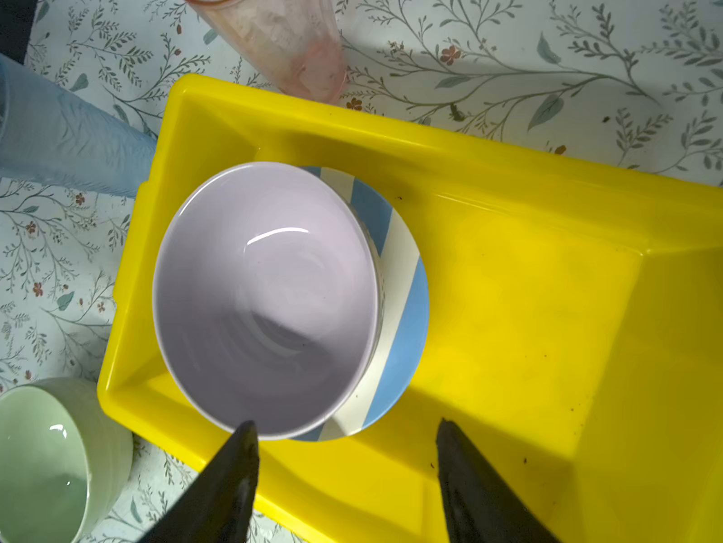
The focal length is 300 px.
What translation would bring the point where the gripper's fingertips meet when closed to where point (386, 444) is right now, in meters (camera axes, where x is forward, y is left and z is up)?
(0.173, -0.026, -0.092)

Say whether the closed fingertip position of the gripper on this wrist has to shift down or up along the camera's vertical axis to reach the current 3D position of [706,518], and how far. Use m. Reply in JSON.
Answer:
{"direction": "down", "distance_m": 0.053}

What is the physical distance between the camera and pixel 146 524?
337 millimetres

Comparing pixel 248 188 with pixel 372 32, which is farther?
pixel 372 32

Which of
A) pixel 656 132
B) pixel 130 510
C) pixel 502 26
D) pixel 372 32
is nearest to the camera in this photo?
pixel 656 132

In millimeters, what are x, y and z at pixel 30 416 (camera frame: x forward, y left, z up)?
(326, 369, -151)

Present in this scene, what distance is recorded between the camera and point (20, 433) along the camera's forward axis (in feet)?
1.056

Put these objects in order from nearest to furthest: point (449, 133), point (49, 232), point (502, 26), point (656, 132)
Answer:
point (449, 133), point (656, 132), point (502, 26), point (49, 232)

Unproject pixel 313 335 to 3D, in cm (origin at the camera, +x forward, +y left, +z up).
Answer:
(23.6, 3.8, -4.6)

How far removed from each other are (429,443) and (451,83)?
28.7cm

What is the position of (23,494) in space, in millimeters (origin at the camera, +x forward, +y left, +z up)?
(318, 366, -226)

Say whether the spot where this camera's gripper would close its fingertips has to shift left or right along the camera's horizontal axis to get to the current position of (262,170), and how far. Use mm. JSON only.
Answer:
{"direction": "left", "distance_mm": 56}

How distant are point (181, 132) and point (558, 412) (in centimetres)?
34.4

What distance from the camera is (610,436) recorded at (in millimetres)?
210

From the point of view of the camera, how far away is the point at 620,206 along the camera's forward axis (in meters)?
0.165

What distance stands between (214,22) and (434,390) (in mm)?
284

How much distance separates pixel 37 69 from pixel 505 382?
2.107 ft

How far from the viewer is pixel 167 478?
0.330m

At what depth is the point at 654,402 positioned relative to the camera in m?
0.184

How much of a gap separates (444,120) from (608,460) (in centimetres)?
25.8

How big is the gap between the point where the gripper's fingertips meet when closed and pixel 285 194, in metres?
0.149

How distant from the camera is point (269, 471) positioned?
21.1 centimetres

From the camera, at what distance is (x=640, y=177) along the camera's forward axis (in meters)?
0.148

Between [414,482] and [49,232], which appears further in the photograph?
[49,232]

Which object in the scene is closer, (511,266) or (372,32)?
(511,266)

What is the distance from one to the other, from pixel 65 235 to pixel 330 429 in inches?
15.72

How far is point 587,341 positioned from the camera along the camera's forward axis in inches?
9.28
